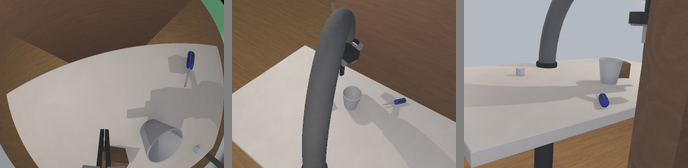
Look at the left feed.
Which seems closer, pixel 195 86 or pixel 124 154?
pixel 124 154

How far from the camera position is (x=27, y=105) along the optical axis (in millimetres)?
185

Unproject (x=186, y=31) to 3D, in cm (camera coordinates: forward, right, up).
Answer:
(119.7, 146.3, 105.4)

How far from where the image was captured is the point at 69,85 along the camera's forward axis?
193 mm

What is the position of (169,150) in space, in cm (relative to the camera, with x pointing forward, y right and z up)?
(13.5, 13.0, -13.8)

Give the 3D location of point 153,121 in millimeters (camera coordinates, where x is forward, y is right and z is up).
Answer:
(179, 95, -82)

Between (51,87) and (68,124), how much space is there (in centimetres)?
10.0

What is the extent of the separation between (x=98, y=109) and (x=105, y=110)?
0.017m

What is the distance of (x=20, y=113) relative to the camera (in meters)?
0.183

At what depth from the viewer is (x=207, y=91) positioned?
21.6 centimetres

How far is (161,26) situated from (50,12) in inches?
31.43

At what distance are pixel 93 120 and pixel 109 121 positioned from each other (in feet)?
0.122

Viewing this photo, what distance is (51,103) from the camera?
190 mm

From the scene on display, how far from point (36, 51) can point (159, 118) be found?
169.1 cm

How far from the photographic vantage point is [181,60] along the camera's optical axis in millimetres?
207

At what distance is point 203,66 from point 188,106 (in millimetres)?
163

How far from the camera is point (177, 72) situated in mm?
206

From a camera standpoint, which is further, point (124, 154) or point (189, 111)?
point (189, 111)

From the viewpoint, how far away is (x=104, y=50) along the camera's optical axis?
38.91 inches

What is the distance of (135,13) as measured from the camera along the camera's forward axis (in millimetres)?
437
